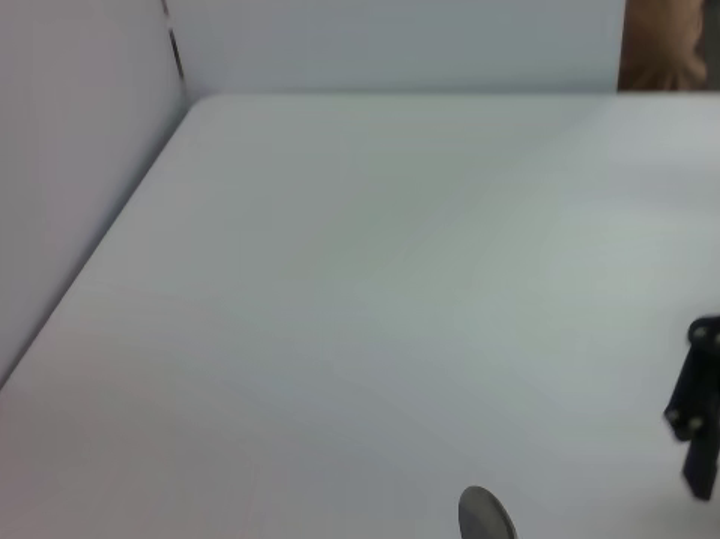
1. How far does the camera sit from the spot at pixel (84,380) in inches?
23.4
2. Estimate how far from the lens the spot at pixel (77,240) is. (Unit: inches)
27.0
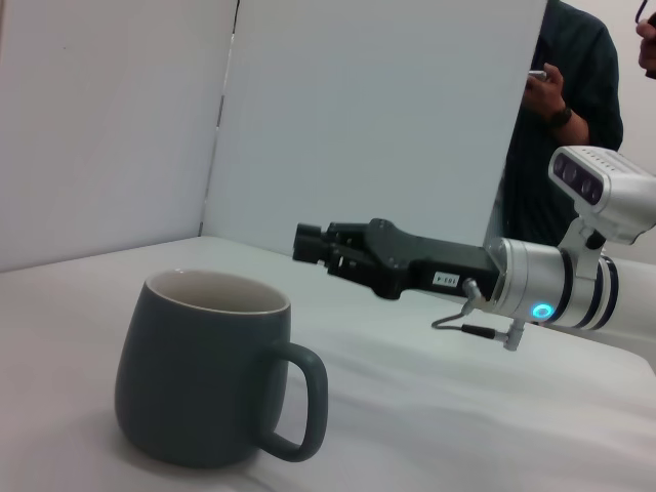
3. How far does the camera sit from the spot at pixel (138,461) in inches?
12.8
4. Estimate how far from the lens the spot at pixel (457,194) is. (Unit: inches)
32.7
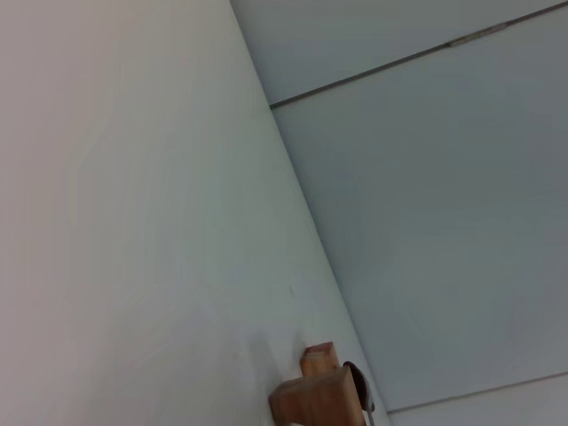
5. How far does the camera sit from the spot at pixel (392,122) in inches?
18.5
6. Estimate how far from the lens the spot at pixel (78,393) is. (Unit: inches)
3.9
